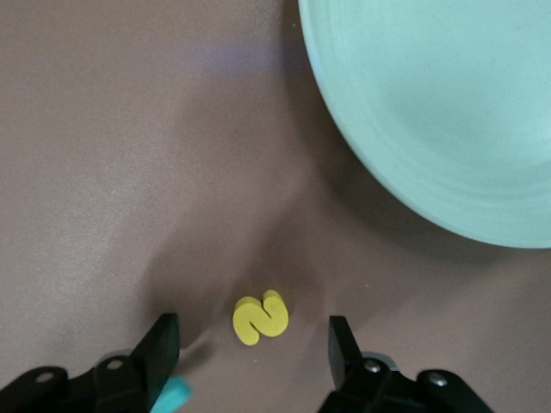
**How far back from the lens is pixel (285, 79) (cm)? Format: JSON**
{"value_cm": 13.9}

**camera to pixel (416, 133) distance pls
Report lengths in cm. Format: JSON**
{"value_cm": 14.2}

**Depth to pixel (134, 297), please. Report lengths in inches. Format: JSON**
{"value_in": 5.9}

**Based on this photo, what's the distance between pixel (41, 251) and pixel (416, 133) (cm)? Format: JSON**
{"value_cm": 16.9}

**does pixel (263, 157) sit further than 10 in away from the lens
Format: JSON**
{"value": false}

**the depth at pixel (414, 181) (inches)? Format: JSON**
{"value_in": 5.3}

